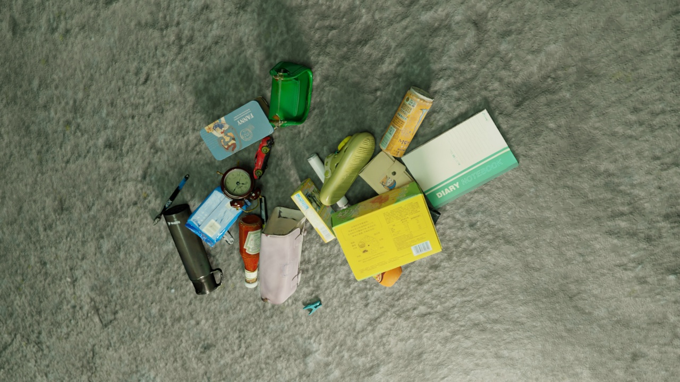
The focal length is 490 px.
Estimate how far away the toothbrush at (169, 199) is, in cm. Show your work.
Edge pixels: (188, 174), (153, 224)
True size across the line of sight ≈ 15.8 cm
Size in the image = √((188 − 153)² + (224 − 174)²) = 61 px
Distance = focal length × true size ÷ size in the image = 490 × 15.8 ÷ 61 = 126.9 cm
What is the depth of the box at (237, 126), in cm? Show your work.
Edge pixels: (207, 147), (266, 115)
True size across the line of sight ≈ 15.4 cm
Size in the image = √((266 − 207)² + (147 − 115)²) = 67 px
Distance = focal length × true size ÷ size in the image = 490 × 15.4 ÷ 67 = 112.6 cm
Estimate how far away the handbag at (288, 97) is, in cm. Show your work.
Edge pixels: (291, 62), (289, 126)
True size across the line of sight ≈ 13.6 cm
Size in the image = √((291 − 289)² + (126 − 62)²) = 64 px
Distance = focal length × true size ÷ size in the image = 490 × 13.6 ÷ 64 = 104.1 cm
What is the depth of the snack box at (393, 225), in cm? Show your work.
Edge pixels: (340, 247), (430, 213)
True size across the line of sight ≈ 21.5 cm
Size in the image = √((430 − 340)² + (247 − 213)²) = 96 px
Distance = focal length × true size ÷ size in the image = 490 × 21.5 ÷ 96 = 109.7 cm
